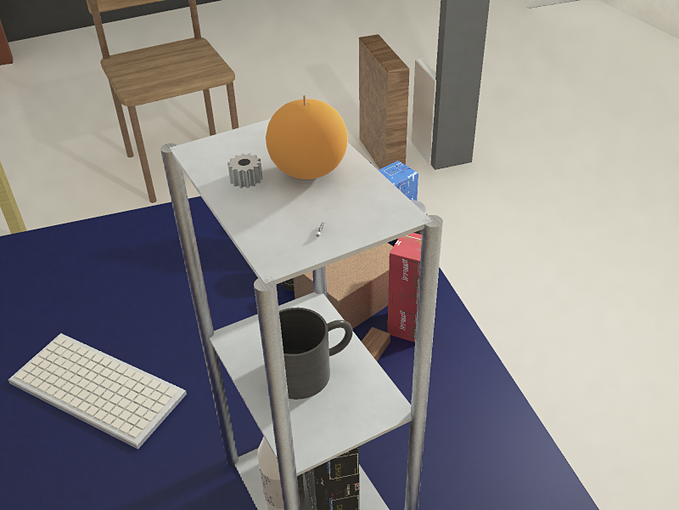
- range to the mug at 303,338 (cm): 94
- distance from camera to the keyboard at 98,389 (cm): 128
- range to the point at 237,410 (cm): 126
